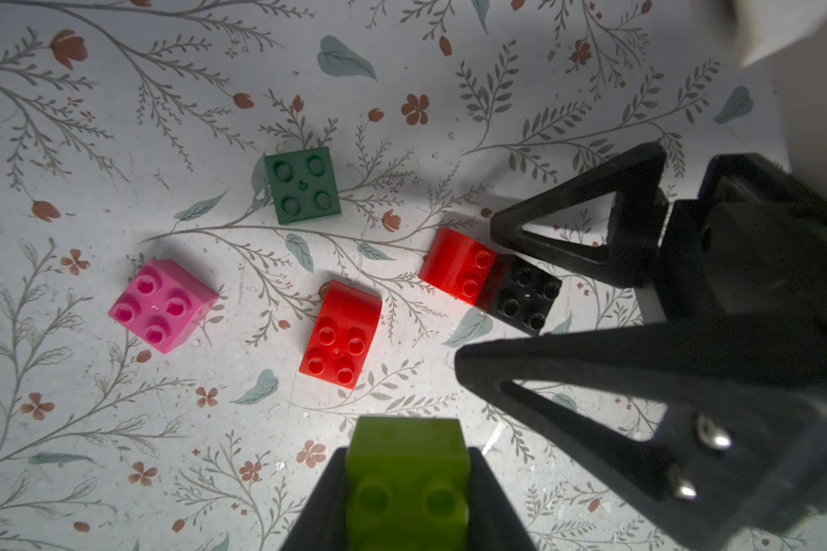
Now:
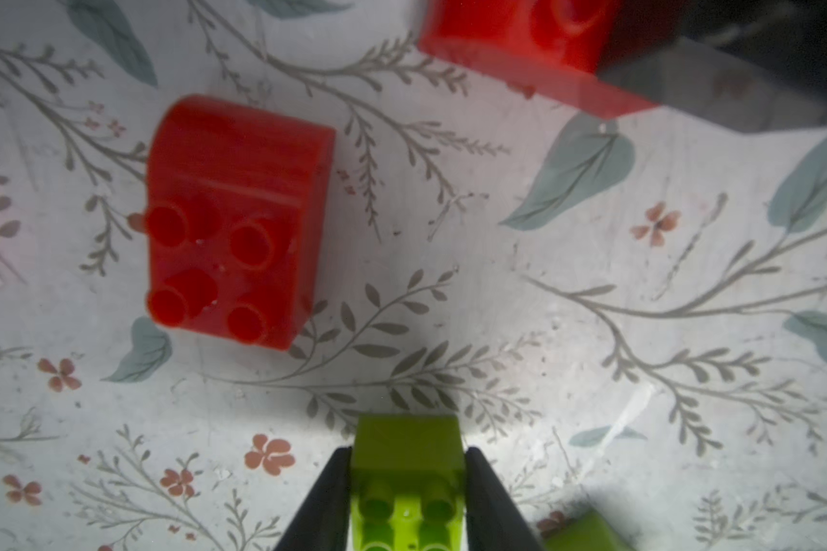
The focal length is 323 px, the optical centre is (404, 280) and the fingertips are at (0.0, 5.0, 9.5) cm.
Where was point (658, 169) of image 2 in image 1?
[501, 331]
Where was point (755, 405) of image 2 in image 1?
[546, 437]
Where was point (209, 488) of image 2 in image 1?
[268, 475]
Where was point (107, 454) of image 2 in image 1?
[212, 449]
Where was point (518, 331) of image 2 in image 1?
[446, 392]
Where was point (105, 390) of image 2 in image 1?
[229, 408]
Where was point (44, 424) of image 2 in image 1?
[181, 427]
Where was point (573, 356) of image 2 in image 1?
[469, 406]
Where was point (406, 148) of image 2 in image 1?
[408, 310]
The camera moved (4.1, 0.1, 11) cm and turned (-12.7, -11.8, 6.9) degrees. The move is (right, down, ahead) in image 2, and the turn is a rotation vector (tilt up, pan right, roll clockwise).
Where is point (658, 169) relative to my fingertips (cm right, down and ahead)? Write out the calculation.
In image 1: (501, 331)
Lens distortion: small
With the camera's turn undone = (501, 331) rotated by (12.7, 11.8, -6.9) degrees = (580, 243)
Disparity in x = 580 - 658 = -78 px
Pixels from centre = 580 - 404 = 176 px
Depth = (focal length · move right - pixels from centre · move ahead) / disparity = (323 · 4.1 - 176 · 11) / (-78) = (1324.3 - 1936) / (-78) = -611.7 / (-78) = 7.8 cm
Right of the camera = (x - centre x) · depth / focal length = (658 - 404) · 7.8 / 323 = 6.1 cm
Down from the camera = (y - centre y) · depth / focal length = (169 - 280) · 7.8 / 323 = -2.7 cm
From the fingertips = (right, down, depth) - fingertips = (6.1, -2.7, 7.8) - (0.0, 5.0, 9.5) = (6.1, -7.7, -1.7) cm
Between the fingers? no
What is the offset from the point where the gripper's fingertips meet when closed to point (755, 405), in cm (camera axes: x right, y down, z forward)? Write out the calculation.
In image 1: (546, 437)
Lens distortion: small
With the camera's turn undone = (546, 437) rotated by (12.7, 11.8, -6.9) degrees = (634, 347)
Disparity in x = 634 - 755 = -121 px
Pixels from centre = 634 - 404 = 230 px
Depth = (focal length · move right - pixels from centre · move ahead) / disparity = (323 · 4.1 - 230 · 11) / (-121) = (1324.3 - 2530) / (-121) = -1205.7 / (-121) = 10.0 cm
Right of the camera ≈ 10.9 cm
Down from the camera ≈ 3.7 cm
From the fingertips = (right, down, depth) - fingertips = (10.9, 3.7, 10.0) - (0.0, 5.0, 9.5) = (10.9, -1.3, 0.5) cm
Between the fingers? no
